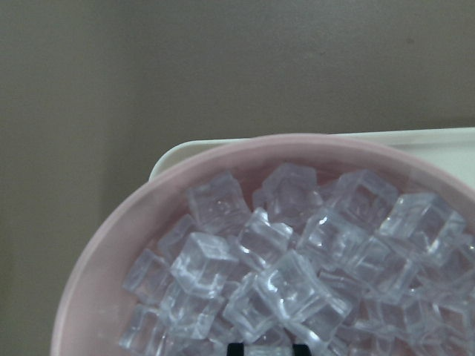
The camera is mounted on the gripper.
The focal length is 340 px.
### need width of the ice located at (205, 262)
2.5 centimeters

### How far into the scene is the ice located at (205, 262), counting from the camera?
16.3 centimeters

